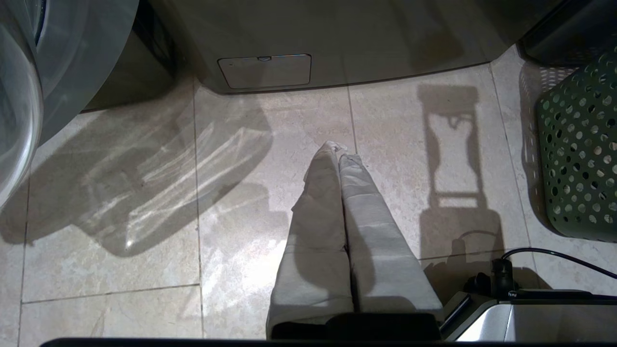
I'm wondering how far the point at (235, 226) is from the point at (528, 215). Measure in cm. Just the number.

59.6

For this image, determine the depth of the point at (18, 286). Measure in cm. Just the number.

58.6

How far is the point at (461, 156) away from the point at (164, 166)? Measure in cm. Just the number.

61.6

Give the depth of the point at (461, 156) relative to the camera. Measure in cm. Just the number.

66.2

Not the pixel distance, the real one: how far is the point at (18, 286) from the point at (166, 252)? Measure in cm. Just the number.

27.7

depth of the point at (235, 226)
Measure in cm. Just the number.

62.0

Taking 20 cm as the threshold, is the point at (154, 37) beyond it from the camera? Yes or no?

yes

